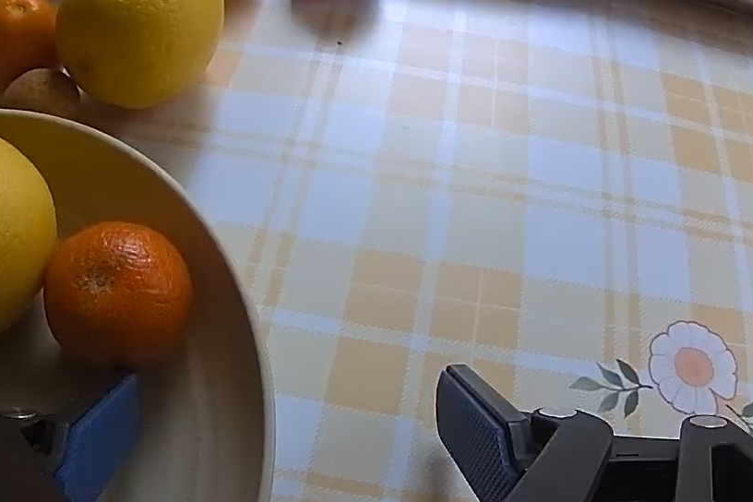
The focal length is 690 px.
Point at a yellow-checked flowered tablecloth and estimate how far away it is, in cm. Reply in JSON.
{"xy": [599, 163], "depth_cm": 21.9}
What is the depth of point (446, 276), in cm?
19.8
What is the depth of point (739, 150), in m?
0.221
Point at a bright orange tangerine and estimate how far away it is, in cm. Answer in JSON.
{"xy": [119, 292], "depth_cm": 15.6}
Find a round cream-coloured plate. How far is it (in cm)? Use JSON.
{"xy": [221, 459], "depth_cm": 15.5}
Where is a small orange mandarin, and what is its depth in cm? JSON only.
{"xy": [15, 39], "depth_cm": 21.8}
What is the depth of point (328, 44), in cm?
25.5
